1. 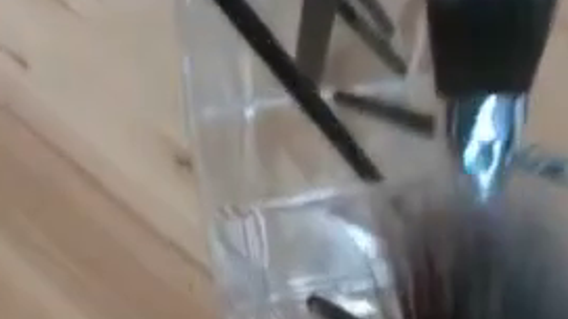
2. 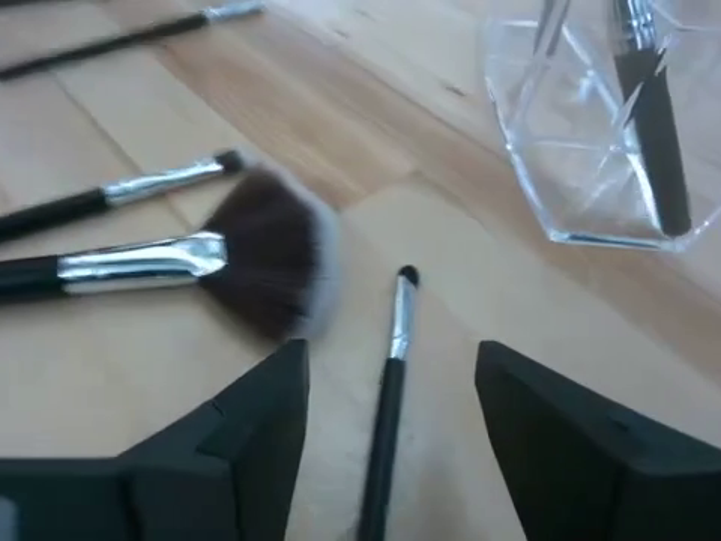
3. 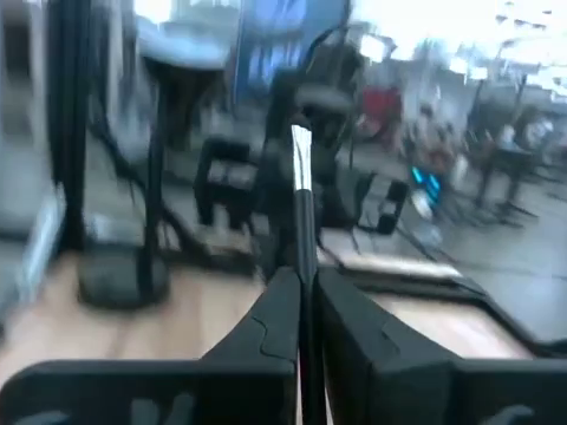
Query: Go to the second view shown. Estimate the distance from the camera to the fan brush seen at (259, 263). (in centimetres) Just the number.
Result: 15.0
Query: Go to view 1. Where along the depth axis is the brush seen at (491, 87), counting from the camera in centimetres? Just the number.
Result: 11.5
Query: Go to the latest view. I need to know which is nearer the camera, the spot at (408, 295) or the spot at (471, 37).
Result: spot at (408, 295)
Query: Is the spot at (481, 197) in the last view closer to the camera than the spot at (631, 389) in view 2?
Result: no
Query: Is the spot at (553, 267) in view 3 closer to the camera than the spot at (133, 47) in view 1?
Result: no
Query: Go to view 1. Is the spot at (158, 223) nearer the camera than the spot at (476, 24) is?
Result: no
